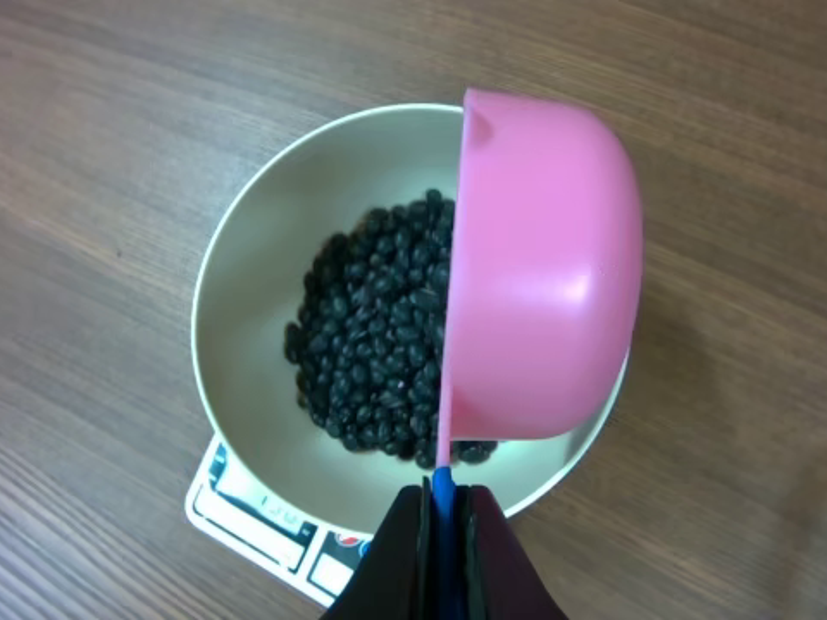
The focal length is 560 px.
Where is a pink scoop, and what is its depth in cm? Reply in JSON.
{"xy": [547, 231], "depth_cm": 8.9}
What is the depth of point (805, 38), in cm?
31.6
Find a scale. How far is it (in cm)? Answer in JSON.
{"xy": [309, 557], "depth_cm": 27.8}
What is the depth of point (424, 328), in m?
0.253
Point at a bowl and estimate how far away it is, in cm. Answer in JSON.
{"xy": [378, 155], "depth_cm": 24.3}
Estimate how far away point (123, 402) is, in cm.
32.7
